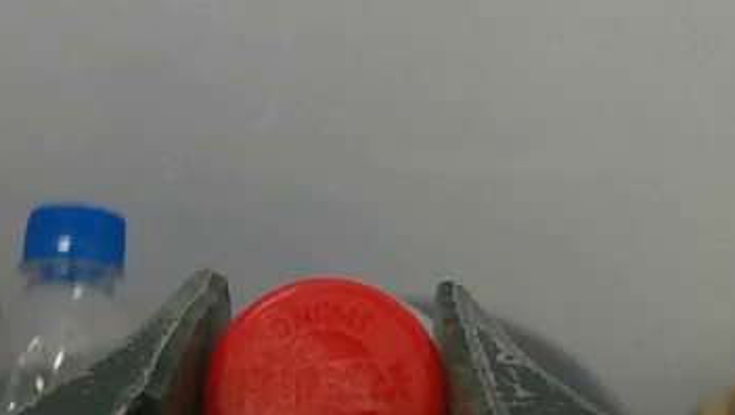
The point at (543, 214) is at a depth of 15 inches.
Going straight from the point at (112, 376) to the point at (664, 202) covers 13 inches.
The Euclidean distance from the point at (78, 126) to the point at (543, 214) measures 8 inches.
Between the point at (514, 281) and the point at (99, 392), the lens is nearest to the point at (99, 392).
The real-world distance between the point at (99, 392) and the point at (541, 177) is approximately 12 inches.
The point at (664, 202) lies at roughly 15 inches from the camera.
Of the point at (541, 177) and the point at (112, 376), the lower depth value goes to the point at (112, 376).
